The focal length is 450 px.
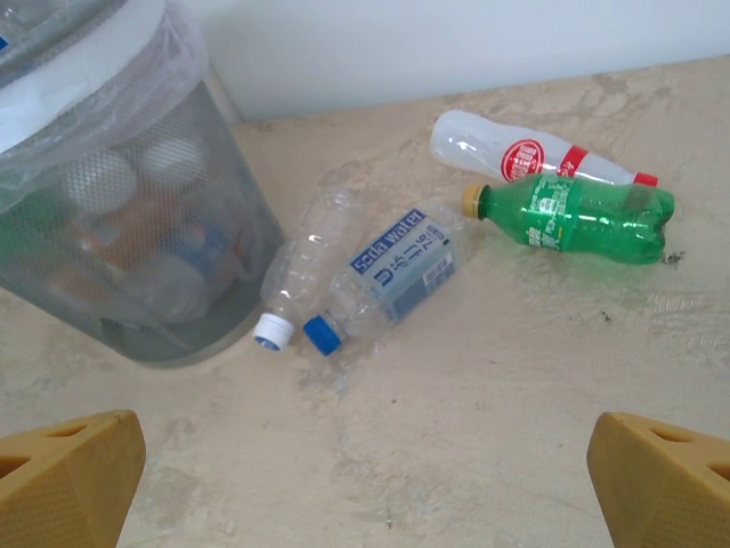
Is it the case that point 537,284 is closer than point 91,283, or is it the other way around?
point 91,283

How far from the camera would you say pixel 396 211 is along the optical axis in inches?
18.81

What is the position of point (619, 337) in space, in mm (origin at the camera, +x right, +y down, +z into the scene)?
(191, 49, 331)

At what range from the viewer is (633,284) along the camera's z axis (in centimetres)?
35.2

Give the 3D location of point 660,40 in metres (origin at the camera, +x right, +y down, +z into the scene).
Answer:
(0.325, -0.251, 0.485)

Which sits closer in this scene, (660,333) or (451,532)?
(451,532)

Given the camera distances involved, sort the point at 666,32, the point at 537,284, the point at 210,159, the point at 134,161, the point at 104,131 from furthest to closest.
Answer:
1. the point at 666,32
2. the point at 537,284
3. the point at 210,159
4. the point at 134,161
5. the point at 104,131

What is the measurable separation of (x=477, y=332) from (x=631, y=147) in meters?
0.250

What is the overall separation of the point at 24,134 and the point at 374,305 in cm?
24.4

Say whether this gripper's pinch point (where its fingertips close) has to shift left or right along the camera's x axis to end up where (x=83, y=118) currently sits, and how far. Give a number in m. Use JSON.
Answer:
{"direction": "left", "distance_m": 0.156}

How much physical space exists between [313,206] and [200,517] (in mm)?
277

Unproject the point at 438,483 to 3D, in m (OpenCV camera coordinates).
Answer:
(0.052, 0.146, 0.308)

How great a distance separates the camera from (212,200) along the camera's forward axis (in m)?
0.353

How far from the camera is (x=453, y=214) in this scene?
14.97 inches

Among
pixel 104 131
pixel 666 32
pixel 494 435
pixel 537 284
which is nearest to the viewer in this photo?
pixel 104 131

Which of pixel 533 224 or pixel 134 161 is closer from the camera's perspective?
pixel 134 161

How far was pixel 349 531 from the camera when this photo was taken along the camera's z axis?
306 millimetres

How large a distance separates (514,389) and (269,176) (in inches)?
15.86

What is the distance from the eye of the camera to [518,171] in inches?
16.22

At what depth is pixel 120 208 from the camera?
0.291 m

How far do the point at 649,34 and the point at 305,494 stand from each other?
570mm

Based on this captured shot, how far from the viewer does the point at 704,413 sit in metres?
0.287

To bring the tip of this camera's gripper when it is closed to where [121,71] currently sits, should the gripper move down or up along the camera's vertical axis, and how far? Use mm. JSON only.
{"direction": "up", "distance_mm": 150}

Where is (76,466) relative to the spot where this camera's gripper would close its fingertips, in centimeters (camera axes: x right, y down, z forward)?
(-4.9, -0.1, -1.8)

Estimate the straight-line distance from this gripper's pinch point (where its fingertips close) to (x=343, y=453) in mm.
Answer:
267

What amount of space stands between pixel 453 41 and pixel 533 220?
0.296 m

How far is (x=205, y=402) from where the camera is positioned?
403 mm
